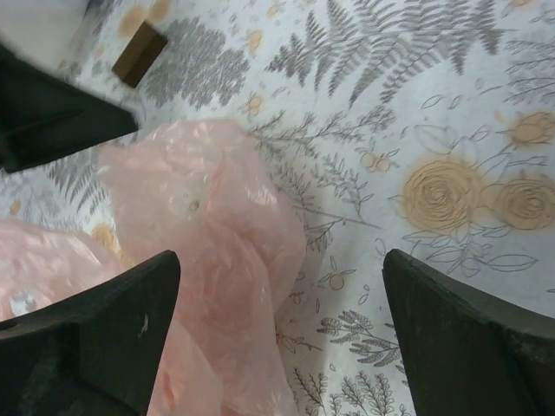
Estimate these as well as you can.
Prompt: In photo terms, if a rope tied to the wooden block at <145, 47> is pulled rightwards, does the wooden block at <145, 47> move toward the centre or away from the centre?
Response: Toward the centre.

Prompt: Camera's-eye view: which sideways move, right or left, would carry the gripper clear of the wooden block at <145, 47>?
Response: Right.

